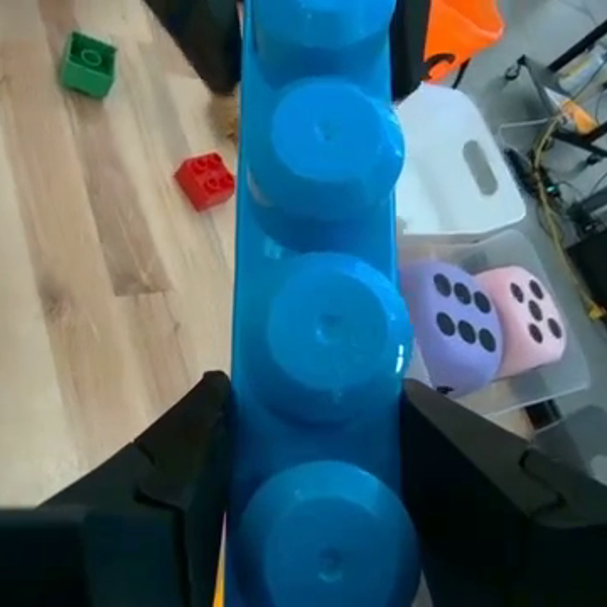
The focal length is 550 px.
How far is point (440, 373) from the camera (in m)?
0.35
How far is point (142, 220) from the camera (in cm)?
36.3
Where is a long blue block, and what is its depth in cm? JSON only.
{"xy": [322, 550], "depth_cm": 7.4}
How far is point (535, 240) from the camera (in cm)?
262.2
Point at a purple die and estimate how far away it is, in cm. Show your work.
Position in the image: (451, 306)
Edges: (438, 262), (474, 391)
Size in the image = √((474 - 438)² + (391 - 262)²) = 134 px
Physical size ≈ 8.8 cm
Depth = focal length × physical size / size in the image = 550 × 8.8 / 134 = 36.1 cm
